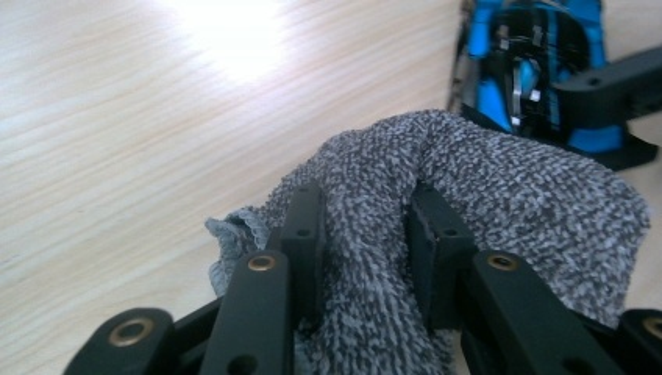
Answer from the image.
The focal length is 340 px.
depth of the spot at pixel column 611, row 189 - 76 millimetres.
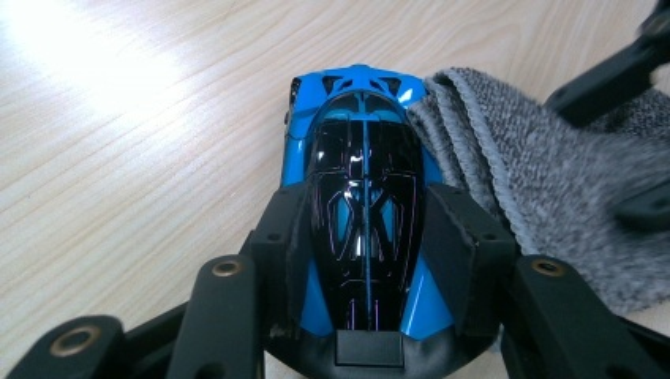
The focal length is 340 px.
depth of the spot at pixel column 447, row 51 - 223 millimetres.
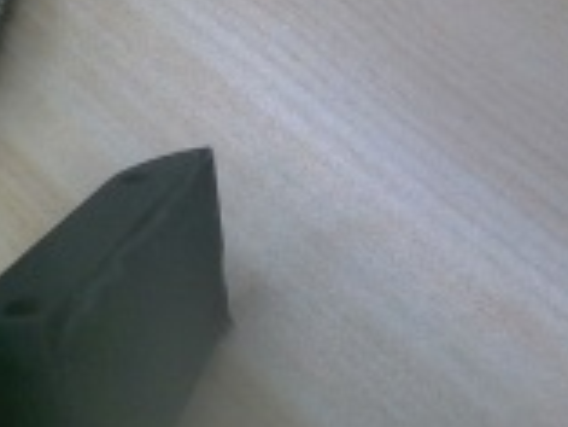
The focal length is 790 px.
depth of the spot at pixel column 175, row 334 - 82 millimetres.
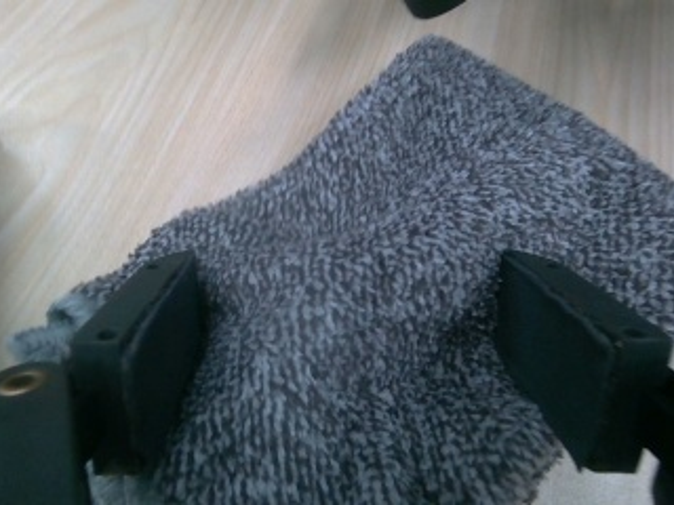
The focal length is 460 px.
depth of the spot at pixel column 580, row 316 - 68 millimetres.
